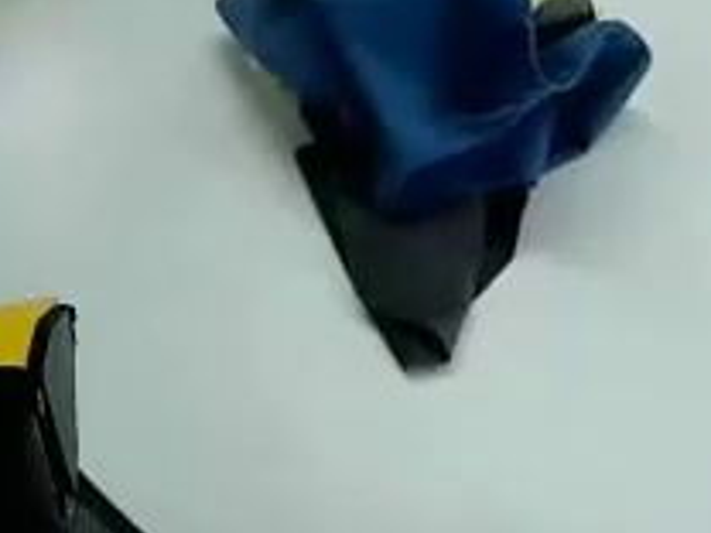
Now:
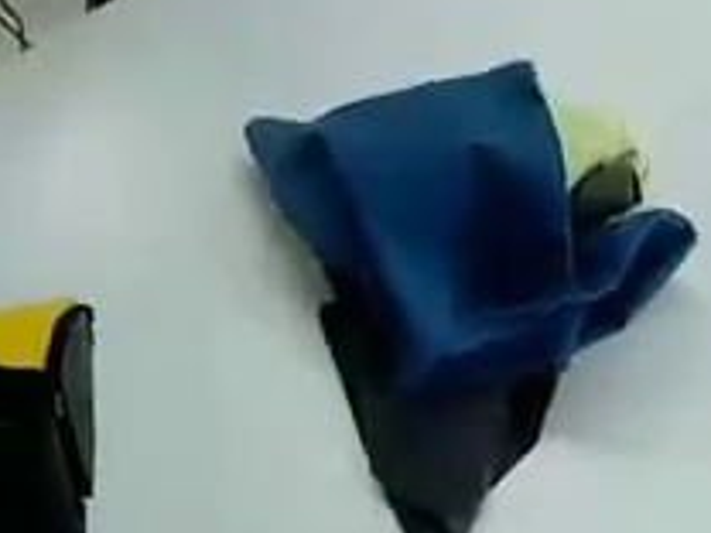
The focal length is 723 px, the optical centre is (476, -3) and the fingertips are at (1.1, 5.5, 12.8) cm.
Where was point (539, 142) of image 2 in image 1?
out of view
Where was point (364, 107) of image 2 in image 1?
out of view
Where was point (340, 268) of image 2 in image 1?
[319, 100]
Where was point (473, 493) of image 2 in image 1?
[456, 305]
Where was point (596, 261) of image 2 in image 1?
[558, 61]
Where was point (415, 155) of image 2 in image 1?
out of view
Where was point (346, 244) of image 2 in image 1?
[327, 72]
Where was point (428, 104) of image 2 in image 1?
out of view
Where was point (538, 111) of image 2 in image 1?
out of view
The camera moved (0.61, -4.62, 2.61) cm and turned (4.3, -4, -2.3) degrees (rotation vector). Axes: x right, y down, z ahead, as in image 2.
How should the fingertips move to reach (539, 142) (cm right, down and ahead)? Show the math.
Same point in image 1: out of view, so can't triangulate
Depth by eye ~ 24.3 cm
Right of the camera = (x - centre x) * depth / focal length = (539 - 476) * 24.3 / 723 = 2.1 cm
Down from the camera = (y - centre y) * depth / focal length = (142 - (-3)) * 24.3 / 723 = 4.9 cm
Offset = (right, down, depth) - fingertips = (2.1, 4.9, 24.3) - (1.1, 5.5, 12.8) = (1.0, -0.6, 11.5) cm
If I closed now, would that point be between the fingertips? no
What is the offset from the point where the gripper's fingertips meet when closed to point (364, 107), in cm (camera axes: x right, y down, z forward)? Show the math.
Same point in image 1: out of view, so can't triangulate
Depth by eye ~ 29.5 cm
Right of the camera ~ -4.7 cm
Down from the camera ~ 4.6 cm
Offset = (right, down, depth) - fingertips = (-4.7, 4.6, 29.5) - (1.1, 5.5, 12.8) = (-5.8, -0.9, 16.7) cm
If I closed now, would that point be between the fingertips? no
